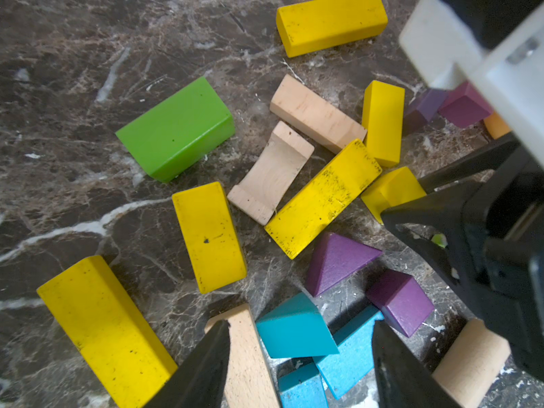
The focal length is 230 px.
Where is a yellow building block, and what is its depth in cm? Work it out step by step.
Position in the image: (208, 236)
Opposite edges: (195, 187), (225, 285)
Size in the image = sqrt((225 - 195)**2 + (285 - 187)**2) = 102 px
True size ~ 5.8 cm
Depth = focal length * true size / size in the image = 230 * 5.8 / 102 = 13.1 cm
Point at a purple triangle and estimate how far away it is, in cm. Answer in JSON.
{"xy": [337, 261], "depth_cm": 15.1}
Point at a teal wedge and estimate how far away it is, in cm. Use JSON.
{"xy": [294, 333], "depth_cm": 14.7}
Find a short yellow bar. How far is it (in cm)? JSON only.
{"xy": [383, 122], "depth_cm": 18.5}
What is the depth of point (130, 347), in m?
0.135
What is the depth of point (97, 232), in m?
0.149
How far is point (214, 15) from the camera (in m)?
0.177
